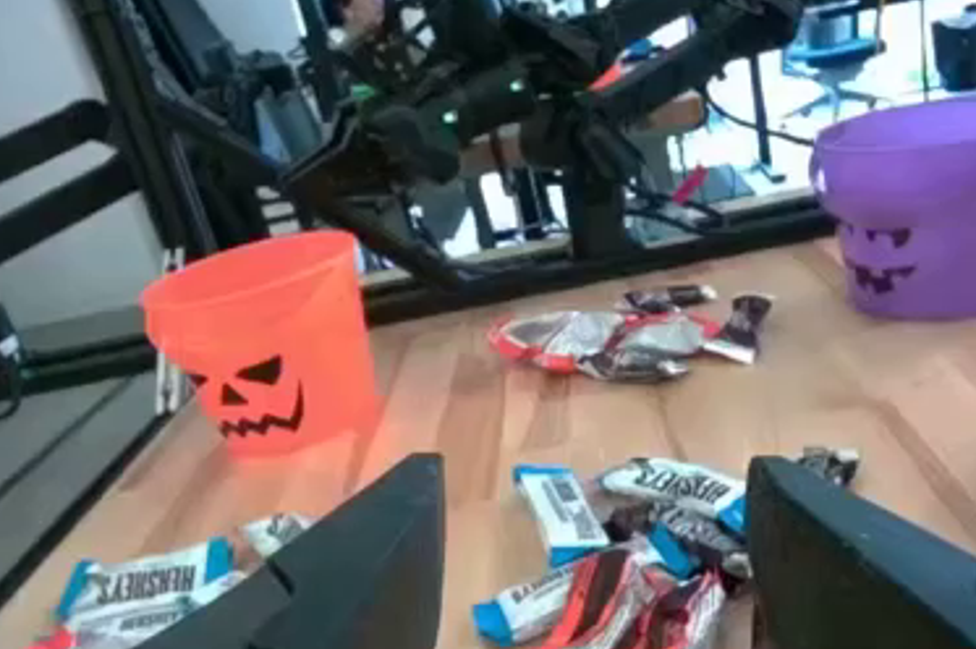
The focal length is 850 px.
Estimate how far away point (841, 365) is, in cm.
50.7
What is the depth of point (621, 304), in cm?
68.7
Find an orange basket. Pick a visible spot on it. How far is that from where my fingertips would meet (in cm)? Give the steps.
Where the fingertips would meet: at (622, 504), depth: about 10.9 cm
Orange basket: at (255, 315), depth: about 51.9 cm
Ahead = object depth - fingertip depth = 51.9 - 10.9 = 41.0 cm
Right of the fingertips: about -18.5 cm
Down from the fingertips: about -4.6 cm
Total distance = sqrt(ahead^2 + right^2 + down^2) = sqrt(41.0^2 + (-18.5)^2 + (-4.6)^2) = 45.2 cm
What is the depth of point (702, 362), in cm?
55.4
